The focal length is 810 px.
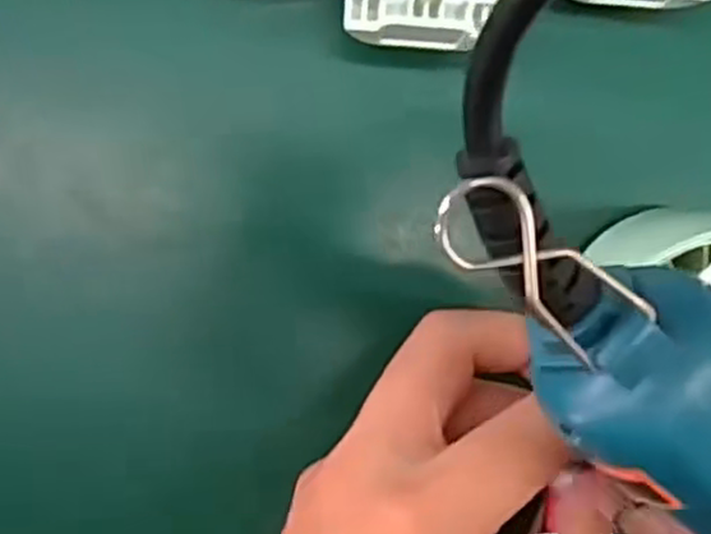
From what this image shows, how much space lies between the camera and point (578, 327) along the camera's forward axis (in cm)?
13.6

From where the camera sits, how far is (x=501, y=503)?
0.642ft

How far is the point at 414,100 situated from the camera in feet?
0.86

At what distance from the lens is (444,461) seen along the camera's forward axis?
192 millimetres

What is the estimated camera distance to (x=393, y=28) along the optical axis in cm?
21.8

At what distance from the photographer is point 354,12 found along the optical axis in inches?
8.56

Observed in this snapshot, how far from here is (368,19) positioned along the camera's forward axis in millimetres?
217

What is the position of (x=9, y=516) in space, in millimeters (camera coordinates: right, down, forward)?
(-148, 107, 326)

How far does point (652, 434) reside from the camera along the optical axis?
140 millimetres

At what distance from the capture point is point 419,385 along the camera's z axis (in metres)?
0.21

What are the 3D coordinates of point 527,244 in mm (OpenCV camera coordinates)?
(25, -3, 123)
